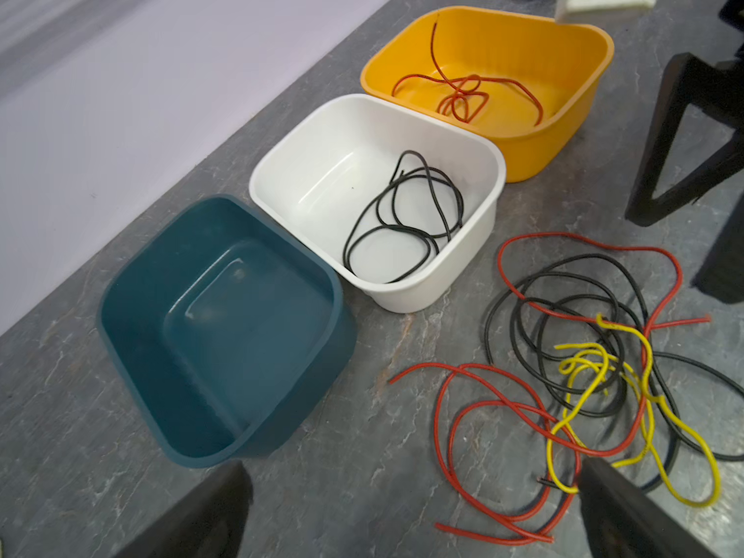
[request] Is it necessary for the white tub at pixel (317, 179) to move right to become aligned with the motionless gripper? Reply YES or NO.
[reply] YES.
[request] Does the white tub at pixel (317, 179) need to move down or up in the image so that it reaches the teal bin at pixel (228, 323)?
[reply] Down.
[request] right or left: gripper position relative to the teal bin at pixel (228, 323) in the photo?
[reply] Right.
